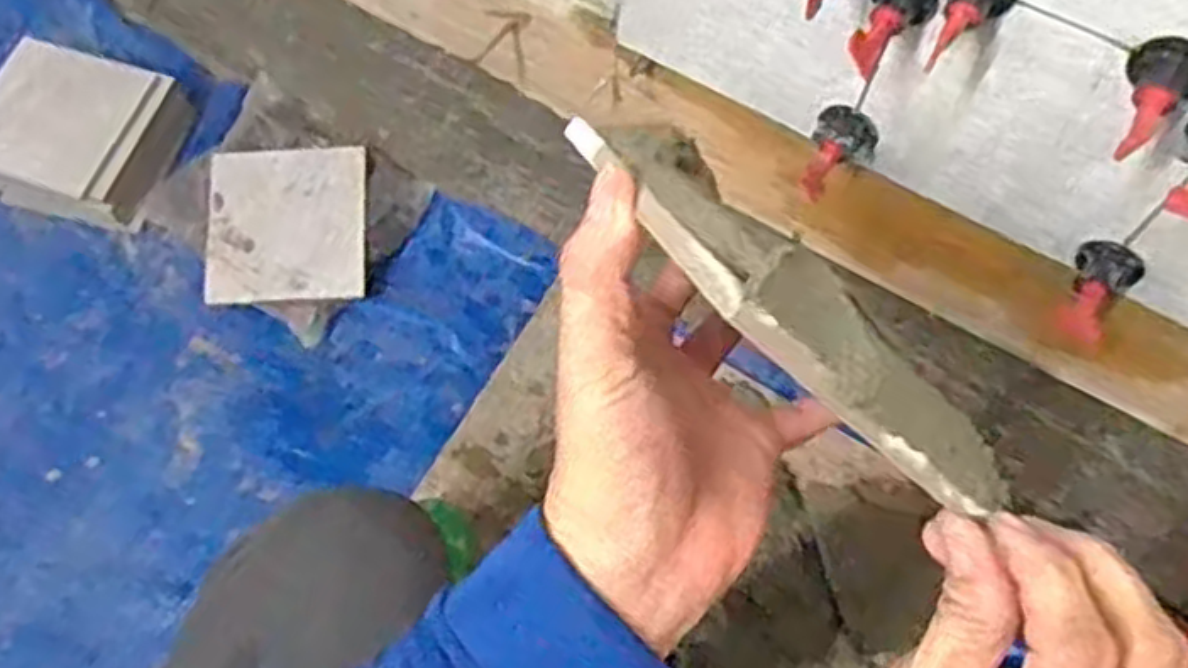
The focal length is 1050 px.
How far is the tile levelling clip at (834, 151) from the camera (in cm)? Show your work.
Edge pixels: (846, 105), (816, 199)
Real span ≈ 5.4 cm
Span in pixels = √((846 - 816)² + (199 - 105)²) = 99 px
Distance = focal length · real span / span in pixels = 1050 · 5.4 / 99 = 57.3 cm
